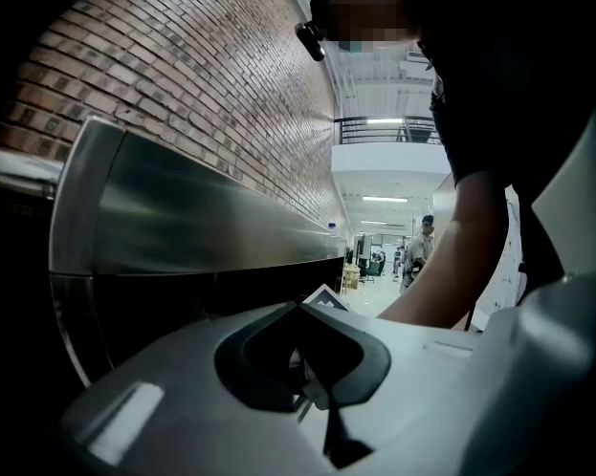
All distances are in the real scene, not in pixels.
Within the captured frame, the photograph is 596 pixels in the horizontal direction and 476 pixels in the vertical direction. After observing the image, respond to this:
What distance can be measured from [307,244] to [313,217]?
161.8 centimetres

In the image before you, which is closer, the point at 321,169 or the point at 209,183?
the point at 209,183

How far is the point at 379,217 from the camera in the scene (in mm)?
4471

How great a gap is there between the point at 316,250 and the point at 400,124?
3824 mm

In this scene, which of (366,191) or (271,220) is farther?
(366,191)

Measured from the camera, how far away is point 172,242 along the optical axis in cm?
7.2

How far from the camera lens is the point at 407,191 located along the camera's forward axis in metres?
2.776

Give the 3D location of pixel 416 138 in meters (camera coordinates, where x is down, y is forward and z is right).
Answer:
(-2.005, 2.067, 2.406)

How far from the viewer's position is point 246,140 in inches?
26.69

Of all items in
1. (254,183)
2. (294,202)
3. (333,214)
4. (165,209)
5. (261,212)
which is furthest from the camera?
(333,214)

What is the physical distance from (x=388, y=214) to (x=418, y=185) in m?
1.861

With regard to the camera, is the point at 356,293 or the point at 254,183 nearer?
the point at 254,183

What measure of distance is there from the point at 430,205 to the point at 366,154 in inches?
93.19

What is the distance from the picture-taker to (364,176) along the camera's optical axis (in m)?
2.533

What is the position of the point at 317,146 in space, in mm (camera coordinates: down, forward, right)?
(-1241, 1753, 263)

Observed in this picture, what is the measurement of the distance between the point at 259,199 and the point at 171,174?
82mm

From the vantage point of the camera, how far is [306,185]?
1.528m

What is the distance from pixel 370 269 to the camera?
463.2cm

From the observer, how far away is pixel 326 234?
360 millimetres

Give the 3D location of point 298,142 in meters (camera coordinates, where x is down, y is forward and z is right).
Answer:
(-0.920, 1.241, 0.002)

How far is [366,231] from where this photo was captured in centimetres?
481.2

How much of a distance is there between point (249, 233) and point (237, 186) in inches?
1.72

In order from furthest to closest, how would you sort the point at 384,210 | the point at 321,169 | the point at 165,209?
1. the point at 384,210
2. the point at 321,169
3. the point at 165,209
